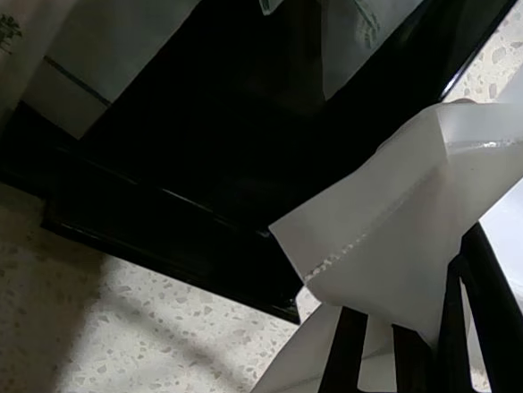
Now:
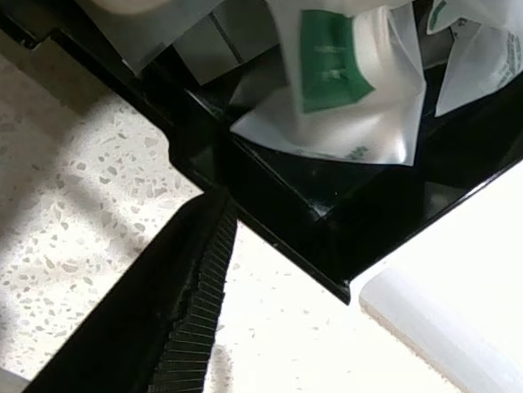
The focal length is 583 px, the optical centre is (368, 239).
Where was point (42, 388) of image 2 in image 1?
on the gripper
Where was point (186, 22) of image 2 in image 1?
[22, 79]
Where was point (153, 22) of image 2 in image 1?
out of view
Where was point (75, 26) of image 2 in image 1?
out of view
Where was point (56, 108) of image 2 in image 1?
out of view
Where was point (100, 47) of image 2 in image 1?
out of view
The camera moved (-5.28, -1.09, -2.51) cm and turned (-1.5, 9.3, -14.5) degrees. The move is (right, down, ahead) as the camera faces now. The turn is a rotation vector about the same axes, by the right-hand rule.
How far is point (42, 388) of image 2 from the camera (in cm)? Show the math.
In image 1: it moves with the camera, so can't triangulate
Depth ≈ 7.6 cm
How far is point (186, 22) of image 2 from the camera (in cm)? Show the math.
In image 1: (22, 79)
Lens distortion: small
Without the rotation = (22, 79) rotated by (1.5, -9.3, 14.5) degrees = (-62, -62)
Parallax in x = -62 − 186 = -248 px
Pixels from centre = -62 − 368 = -430 px
Depth = (focal length × move right − pixels from centre × move ahead) / parallax = (583 × (-5.28) − (-430) × (-2.51)) / (-248) = (-3078.24 − 1079.3) / (-248) = -4157.54 / (-248) = 16.8 cm
